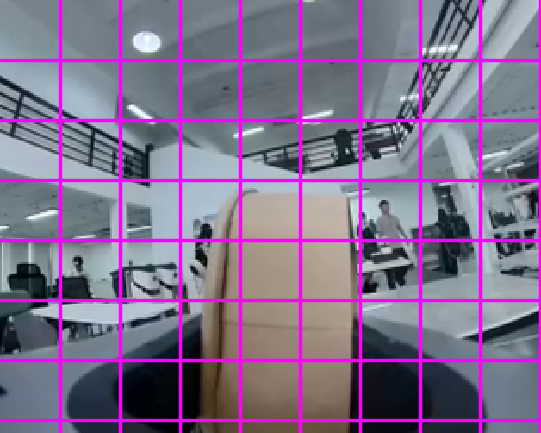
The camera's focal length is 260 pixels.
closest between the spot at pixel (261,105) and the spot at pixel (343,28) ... The spot at pixel (343,28)
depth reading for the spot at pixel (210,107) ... 756 cm
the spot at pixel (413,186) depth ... 572 cm
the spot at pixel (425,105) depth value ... 416 cm
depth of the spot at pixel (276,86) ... 703 cm
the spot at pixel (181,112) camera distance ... 681 cm
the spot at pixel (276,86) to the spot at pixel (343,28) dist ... 256 cm
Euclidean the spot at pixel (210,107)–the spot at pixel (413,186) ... 631 cm
